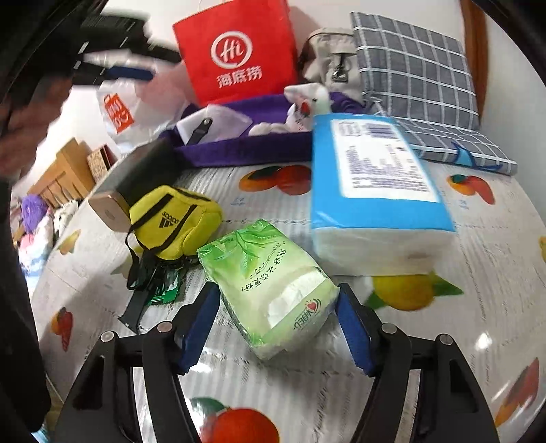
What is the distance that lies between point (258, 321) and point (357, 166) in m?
0.112

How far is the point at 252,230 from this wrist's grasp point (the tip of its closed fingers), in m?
0.041

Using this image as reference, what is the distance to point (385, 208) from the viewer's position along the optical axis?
10.4cm

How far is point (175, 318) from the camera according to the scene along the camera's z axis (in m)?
0.078

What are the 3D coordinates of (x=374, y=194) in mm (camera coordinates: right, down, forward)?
(56, -22, 111)

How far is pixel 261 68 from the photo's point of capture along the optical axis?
0.319m

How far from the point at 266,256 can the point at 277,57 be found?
1.286ft

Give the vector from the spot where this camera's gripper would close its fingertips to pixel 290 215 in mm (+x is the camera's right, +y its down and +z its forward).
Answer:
(10, -52, 63)

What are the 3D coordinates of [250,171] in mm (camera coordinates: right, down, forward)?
(-34, -73, 246)

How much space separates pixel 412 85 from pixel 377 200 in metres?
0.322

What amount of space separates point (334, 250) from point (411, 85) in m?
0.351

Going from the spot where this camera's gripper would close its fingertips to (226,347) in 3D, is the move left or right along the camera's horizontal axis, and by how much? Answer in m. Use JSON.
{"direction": "left", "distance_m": 0.036}

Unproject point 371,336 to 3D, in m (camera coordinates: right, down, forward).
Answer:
(0.036, 0.040, 0.068)

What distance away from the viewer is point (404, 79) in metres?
0.236

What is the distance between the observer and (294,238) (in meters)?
0.174

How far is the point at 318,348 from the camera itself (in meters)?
0.114

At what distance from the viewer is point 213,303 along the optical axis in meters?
0.102

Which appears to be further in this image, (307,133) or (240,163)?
(240,163)

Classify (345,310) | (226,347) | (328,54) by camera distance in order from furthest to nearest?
(328,54) > (226,347) > (345,310)

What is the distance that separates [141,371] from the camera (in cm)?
11.2

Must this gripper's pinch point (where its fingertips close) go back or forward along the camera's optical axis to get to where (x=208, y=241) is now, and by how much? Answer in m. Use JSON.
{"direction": "forward", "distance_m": 0.058}

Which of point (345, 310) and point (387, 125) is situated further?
point (387, 125)

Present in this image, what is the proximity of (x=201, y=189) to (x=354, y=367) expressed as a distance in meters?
0.238

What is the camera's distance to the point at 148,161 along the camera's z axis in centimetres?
21.3

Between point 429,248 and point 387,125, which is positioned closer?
point 429,248

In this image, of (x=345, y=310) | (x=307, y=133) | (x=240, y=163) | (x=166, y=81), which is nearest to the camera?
(x=345, y=310)

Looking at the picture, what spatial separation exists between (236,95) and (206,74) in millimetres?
85
